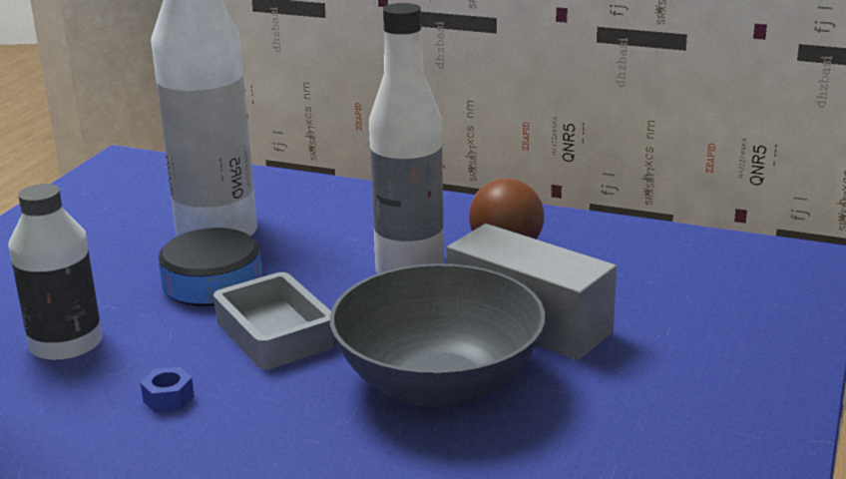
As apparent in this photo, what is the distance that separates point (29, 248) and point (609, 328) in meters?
0.443

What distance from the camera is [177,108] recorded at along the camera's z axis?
1049mm

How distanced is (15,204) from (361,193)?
2.295m

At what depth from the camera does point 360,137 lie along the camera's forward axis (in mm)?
1535

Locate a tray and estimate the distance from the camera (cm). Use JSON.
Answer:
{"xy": [273, 315], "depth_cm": 98.6}

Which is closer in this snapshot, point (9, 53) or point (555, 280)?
point (555, 280)

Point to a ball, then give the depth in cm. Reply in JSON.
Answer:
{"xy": [508, 208], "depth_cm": 103.9}

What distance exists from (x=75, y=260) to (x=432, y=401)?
295 mm

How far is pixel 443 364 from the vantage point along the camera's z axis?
35.93 inches

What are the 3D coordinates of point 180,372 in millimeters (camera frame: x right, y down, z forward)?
(-177, 97, 887)

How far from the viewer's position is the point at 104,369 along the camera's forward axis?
92.4cm

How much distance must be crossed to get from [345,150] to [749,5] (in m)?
0.534

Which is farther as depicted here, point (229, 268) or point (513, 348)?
point (229, 268)

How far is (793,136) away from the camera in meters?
1.334

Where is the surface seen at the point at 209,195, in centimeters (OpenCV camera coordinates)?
(-19.1, -4.0, 108.2)

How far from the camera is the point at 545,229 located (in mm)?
1123

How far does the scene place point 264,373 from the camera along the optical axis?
0.914 meters

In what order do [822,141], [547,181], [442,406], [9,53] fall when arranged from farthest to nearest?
1. [9,53]
2. [547,181]
3. [822,141]
4. [442,406]

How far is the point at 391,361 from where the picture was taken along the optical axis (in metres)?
0.915
